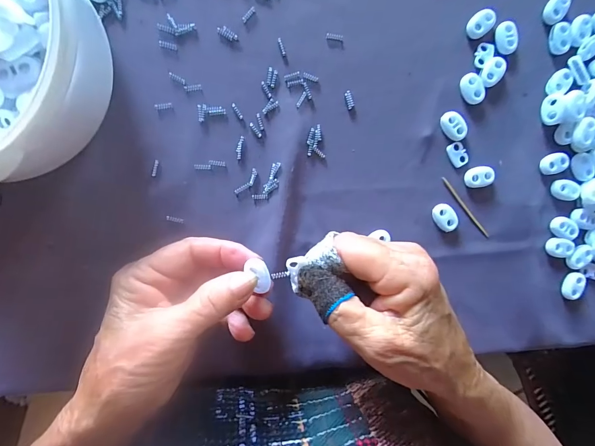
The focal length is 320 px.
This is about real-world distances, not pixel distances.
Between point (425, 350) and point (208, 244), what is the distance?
0.13 meters

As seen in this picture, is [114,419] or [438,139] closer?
[114,419]

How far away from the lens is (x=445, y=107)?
24.2 centimetres

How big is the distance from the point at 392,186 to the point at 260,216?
0.10 m

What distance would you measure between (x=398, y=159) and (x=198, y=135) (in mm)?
147

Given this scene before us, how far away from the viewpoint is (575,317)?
26.6 cm

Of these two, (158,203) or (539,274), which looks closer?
(158,203)

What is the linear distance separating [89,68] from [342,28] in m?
0.16

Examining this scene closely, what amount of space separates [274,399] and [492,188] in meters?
0.23

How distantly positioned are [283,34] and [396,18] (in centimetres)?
8.3

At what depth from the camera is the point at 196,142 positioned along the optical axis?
22.8cm

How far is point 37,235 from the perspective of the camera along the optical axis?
22.8 centimetres

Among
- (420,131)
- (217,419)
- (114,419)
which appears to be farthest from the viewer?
(420,131)

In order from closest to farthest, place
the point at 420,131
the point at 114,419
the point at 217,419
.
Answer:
the point at 114,419 < the point at 217,419 < the point at 420,131

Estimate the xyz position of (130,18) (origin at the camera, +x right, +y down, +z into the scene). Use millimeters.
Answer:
(-112, -138, 217)

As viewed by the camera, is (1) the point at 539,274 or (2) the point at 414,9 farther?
(1) the point at 539,274

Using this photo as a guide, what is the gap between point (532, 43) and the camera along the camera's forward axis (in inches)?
9.52

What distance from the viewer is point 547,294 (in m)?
0.26

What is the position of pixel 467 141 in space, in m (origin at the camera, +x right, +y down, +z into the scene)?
(0.129, -0.062, 0.244)

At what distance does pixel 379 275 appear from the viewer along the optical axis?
168 mm

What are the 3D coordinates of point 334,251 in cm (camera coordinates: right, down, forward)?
(2.1, 1.5, 17.6)

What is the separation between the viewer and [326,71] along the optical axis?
233mm

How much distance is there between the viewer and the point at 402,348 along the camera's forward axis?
0.16 meters
